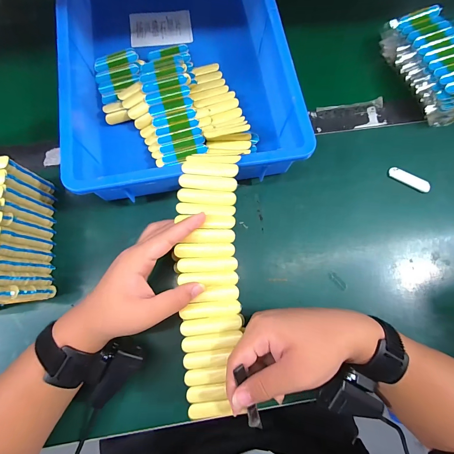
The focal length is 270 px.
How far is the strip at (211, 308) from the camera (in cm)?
29.0
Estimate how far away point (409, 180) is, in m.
0.396
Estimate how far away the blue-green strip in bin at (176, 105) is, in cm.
39.7
